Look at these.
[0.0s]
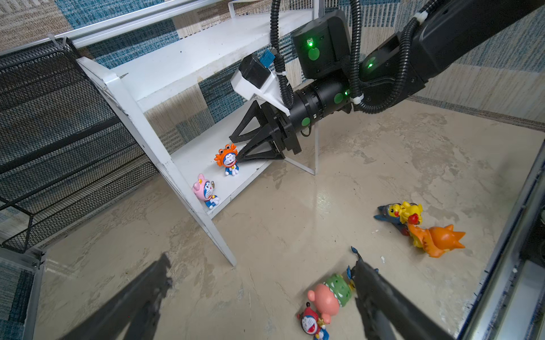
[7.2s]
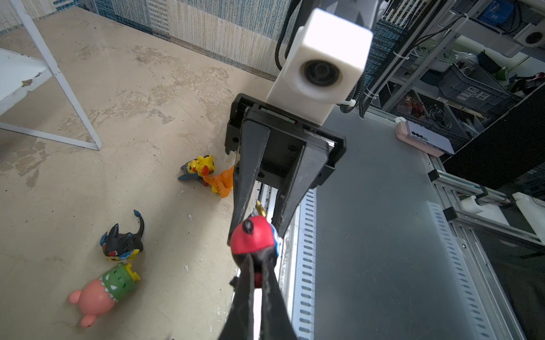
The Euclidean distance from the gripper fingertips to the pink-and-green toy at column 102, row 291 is 26.5 cm.
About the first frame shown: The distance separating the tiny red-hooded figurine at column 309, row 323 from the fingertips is 26.6 cm.
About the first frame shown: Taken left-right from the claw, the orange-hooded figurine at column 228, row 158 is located 5.1 cm left.
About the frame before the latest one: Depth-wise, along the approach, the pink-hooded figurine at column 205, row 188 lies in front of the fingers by 16.6 cm.
